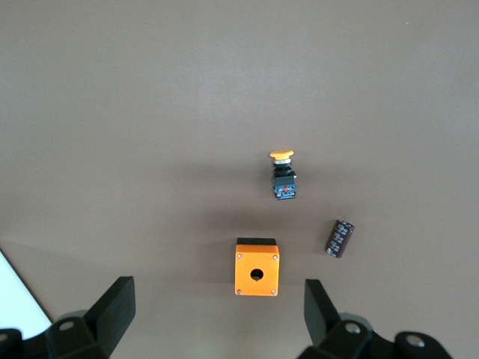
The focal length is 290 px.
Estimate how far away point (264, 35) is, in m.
0.457
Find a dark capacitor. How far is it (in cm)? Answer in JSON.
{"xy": [340, 238], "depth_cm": 50.3}
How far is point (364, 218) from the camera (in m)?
0.519
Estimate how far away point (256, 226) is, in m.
0.527
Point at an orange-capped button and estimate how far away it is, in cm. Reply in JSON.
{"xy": [284, 176], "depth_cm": 48.0}
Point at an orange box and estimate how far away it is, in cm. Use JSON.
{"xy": [256, 266], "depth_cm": 47.6}
